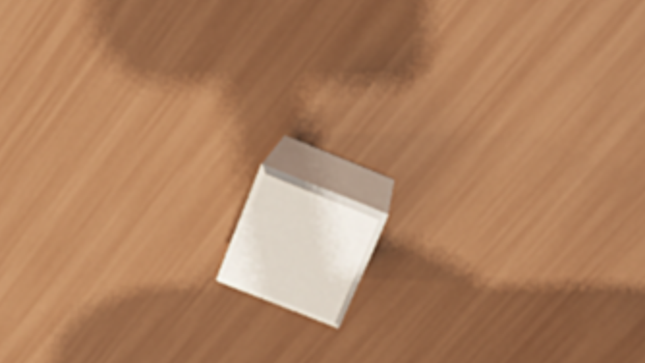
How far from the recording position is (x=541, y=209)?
0.154 meters

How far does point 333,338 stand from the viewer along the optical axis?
0.169 m

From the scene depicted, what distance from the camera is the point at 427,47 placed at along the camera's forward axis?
14.9cm

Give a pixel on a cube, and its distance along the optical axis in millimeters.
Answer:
(308, 230), 138 millimeters

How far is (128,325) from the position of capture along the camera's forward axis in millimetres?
174

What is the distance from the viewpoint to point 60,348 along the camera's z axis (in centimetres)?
17.8

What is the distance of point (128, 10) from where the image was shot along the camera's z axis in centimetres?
15.5
